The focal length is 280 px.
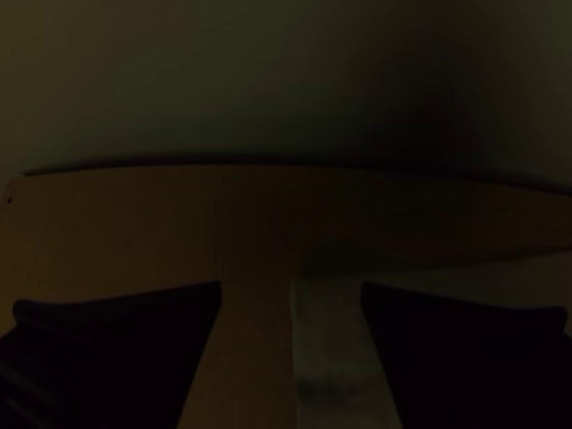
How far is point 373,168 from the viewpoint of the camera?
21.3 centimetres

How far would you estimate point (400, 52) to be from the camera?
0.12m

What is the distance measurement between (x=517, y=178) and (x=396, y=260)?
0.630ft

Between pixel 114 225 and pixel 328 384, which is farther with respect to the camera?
pixel 114 225

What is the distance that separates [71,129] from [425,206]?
0.912 feet

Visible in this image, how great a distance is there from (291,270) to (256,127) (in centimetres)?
9.5

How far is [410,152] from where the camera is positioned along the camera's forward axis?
19.8 centimetres

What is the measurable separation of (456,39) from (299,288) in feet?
0.56

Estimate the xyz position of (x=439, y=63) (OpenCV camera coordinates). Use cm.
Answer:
(8.9, -8.8, 12.3)

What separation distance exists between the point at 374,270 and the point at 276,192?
8.2 centimetres

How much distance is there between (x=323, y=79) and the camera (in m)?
0.14

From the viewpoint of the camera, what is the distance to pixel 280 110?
0.533 feet

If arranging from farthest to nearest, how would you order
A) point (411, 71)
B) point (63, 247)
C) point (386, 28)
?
1. point (63, 247)
2. point (411, 71)
3. point (386, 28)

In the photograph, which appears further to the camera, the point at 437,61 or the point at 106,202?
the point at 106,202

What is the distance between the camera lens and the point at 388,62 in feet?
0.42

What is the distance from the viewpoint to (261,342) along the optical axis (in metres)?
0.14

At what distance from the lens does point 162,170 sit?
0.19m

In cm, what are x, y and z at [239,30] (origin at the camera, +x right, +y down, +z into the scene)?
(-2.4, -9.3, 11.5)

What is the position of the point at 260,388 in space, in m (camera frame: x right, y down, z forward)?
(-0.014, 0.096, 0.129)

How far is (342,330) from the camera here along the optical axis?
0.14 metres

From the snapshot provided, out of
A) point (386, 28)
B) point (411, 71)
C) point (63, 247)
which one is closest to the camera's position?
point (386, 28)

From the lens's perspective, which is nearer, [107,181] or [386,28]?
[386,28]

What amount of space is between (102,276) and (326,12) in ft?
0.68
